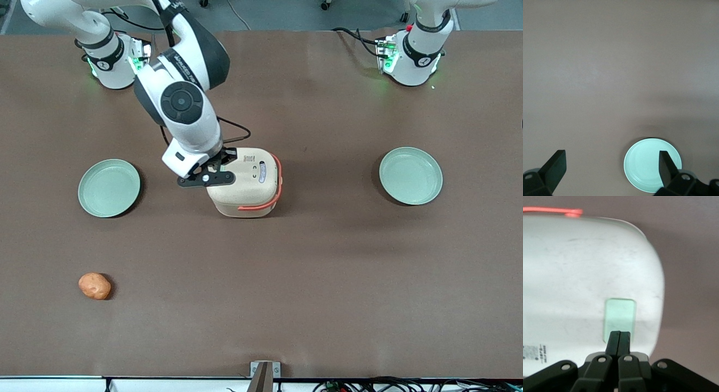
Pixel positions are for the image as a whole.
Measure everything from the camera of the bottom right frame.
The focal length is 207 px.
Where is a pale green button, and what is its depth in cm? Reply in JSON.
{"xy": [620, 317], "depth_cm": 17.8}
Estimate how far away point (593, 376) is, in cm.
9.4
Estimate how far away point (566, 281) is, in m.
0.168
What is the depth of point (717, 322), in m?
0.383
